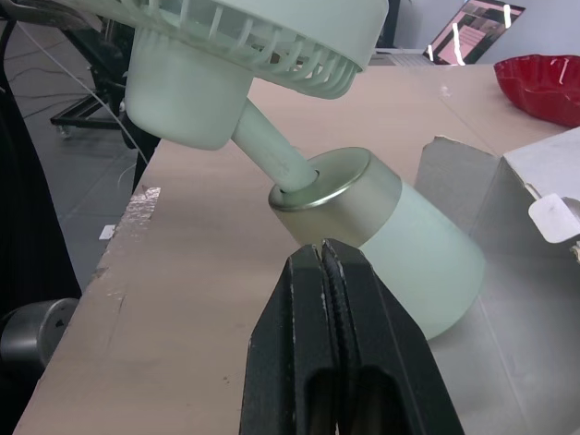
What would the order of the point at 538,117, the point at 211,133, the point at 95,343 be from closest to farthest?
the point at 211,133
the point at 95,343
the point at 538,117

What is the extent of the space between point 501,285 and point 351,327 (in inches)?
9.16

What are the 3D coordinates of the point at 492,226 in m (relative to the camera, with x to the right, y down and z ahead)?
(0.146, 0.007, 0.258)

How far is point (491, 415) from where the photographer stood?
0.18m

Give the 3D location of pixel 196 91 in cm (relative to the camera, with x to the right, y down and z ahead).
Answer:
(-3.5, -4.7, 13.5)

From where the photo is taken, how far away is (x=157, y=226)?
29.8 centimetres

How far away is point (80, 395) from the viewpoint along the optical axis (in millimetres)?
187

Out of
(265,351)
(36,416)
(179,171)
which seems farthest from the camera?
(179,171)

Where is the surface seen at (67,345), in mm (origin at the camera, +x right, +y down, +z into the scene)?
(-130, 75, 209)

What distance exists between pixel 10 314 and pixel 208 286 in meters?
0.23

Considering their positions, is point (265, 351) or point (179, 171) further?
point (179, 171)

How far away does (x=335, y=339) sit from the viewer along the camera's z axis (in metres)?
0.06

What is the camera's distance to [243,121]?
6.30 inches

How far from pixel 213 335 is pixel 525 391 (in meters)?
0.18

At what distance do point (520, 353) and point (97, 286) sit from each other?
10.70 inches

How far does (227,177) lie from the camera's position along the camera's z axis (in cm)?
35.8

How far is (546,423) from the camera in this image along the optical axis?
179mm

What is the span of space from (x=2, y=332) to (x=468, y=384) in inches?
14.55

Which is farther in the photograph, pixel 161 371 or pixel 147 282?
pixel 147 282

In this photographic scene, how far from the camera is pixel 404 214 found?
174 millimetres

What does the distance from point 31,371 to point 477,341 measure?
0.35 m

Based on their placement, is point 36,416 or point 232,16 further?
point 36,416

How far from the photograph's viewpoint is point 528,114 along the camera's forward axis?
19.69 inches
